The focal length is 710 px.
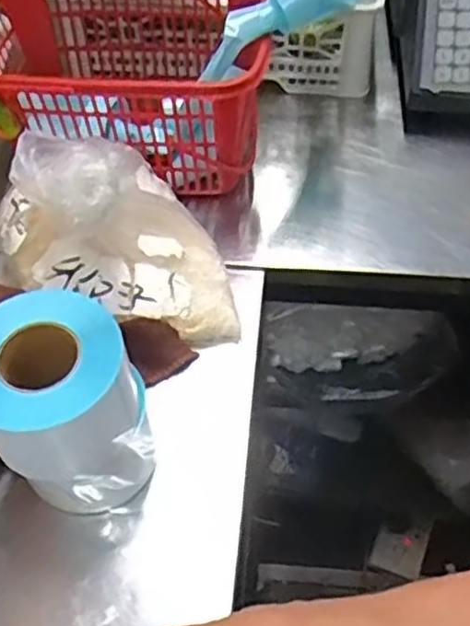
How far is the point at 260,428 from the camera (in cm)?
92.1

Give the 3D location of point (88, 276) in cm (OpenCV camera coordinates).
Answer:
(-10.2, -2.5, 50.6)

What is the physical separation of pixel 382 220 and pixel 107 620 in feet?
1.20

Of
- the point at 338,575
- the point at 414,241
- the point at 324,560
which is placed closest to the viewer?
the point at 414,241

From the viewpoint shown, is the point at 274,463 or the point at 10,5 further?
the point at 274,463

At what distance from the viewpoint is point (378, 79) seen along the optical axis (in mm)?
705

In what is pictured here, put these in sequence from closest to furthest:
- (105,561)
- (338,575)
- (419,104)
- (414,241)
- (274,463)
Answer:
(105,561) < (414,241) < (419,104) < (274,463) < (338,575)

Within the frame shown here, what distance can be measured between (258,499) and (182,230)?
538 mm

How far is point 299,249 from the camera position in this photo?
1.837 feet

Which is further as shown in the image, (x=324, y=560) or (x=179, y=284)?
(x=324, y=560)

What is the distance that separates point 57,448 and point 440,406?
478 mm

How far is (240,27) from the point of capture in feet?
1.69

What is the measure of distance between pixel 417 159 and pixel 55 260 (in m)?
0.33

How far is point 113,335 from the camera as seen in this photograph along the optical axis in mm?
365

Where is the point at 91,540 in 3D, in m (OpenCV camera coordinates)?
(-0.087, 0.139, 0.429)

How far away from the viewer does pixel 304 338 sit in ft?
2.38

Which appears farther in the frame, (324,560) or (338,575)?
(338,575)

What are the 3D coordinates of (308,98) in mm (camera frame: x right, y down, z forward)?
(70, -205, 699)

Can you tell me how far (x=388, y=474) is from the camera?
37.84 inches

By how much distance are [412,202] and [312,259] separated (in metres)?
0.11

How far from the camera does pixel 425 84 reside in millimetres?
631

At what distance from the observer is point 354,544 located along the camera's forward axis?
1064 mm

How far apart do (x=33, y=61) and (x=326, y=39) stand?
0.847 ft
